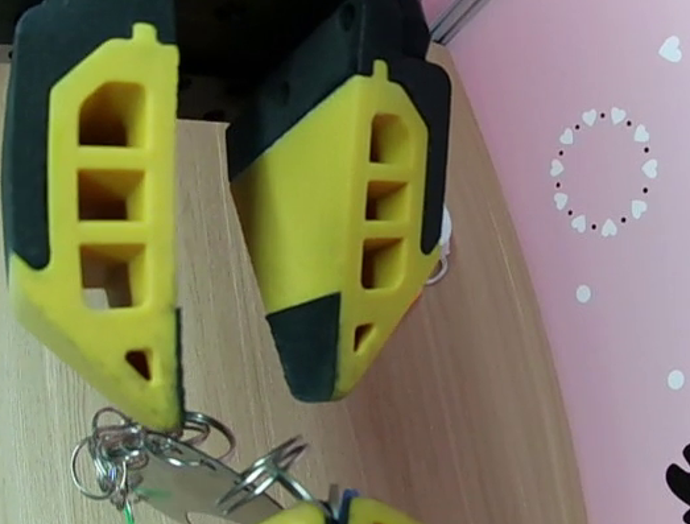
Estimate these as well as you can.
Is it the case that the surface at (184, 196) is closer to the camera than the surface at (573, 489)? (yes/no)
Yes.

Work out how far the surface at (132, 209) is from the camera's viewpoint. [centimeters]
8.1cm.

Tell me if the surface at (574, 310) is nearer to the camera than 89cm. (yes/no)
Yes.

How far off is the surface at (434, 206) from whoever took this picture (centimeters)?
11.6cm.

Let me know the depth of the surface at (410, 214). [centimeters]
11.3cm.

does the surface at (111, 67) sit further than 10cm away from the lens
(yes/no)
No.

